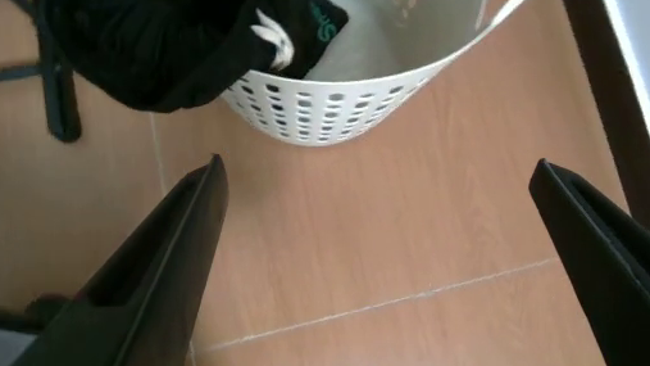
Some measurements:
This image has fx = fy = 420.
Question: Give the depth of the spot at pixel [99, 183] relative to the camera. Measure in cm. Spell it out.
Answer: Seventy centimetres

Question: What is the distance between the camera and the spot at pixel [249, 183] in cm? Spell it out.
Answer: Seventy-one centimetres

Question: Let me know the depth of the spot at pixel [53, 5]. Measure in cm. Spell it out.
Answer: Thirty-six centimetres

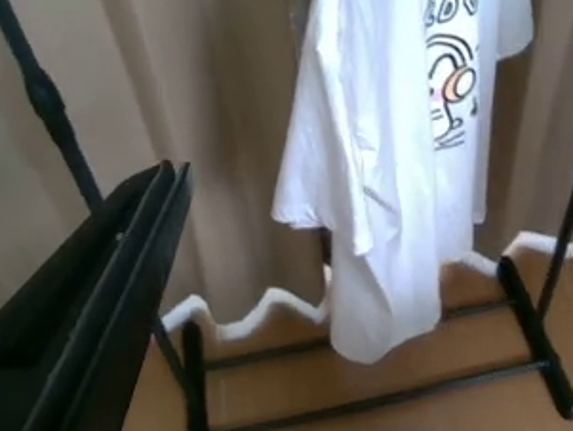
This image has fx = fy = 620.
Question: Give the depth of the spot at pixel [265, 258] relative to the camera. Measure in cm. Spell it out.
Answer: One hundred thirty-eight centimetres

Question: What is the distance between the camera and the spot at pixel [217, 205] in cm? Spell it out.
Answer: One hundred nineteen centimetres

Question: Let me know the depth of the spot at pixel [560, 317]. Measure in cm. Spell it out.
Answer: One hundred thirty-seven centimetres

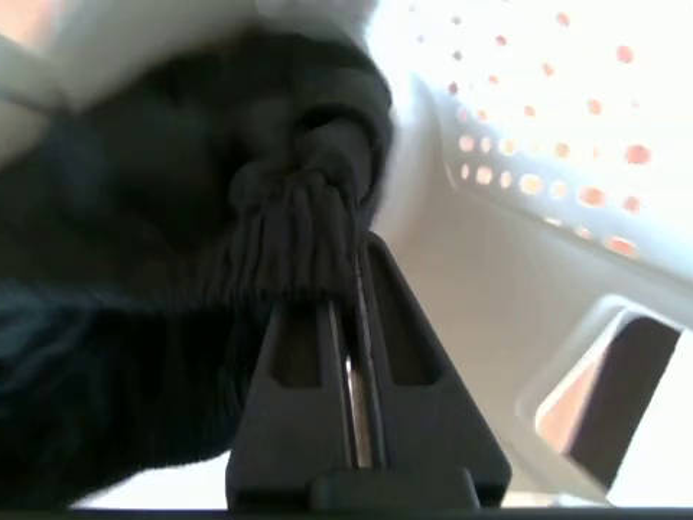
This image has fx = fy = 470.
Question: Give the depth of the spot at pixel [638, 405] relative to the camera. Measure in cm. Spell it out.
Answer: Thirty-three centimetres

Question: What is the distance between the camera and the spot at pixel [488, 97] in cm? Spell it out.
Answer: Forty-five centimetres

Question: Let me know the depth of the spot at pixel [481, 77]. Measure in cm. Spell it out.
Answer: Forty-five centimetres

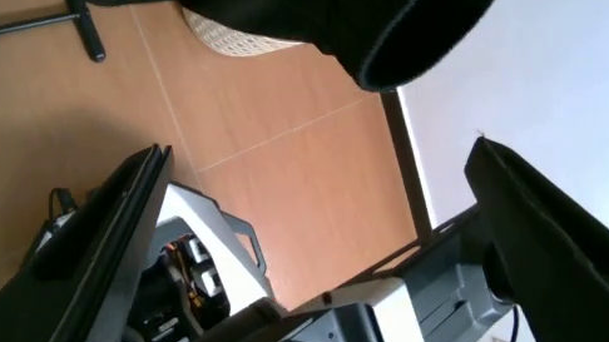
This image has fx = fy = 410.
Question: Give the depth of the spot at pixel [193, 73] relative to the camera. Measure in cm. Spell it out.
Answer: One hundred twenty-one centimetres

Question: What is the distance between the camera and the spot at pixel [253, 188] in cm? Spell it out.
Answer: One hundred thirty-three centimetres

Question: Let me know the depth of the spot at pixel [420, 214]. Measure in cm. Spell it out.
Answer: One hundred seventy-three centimetres

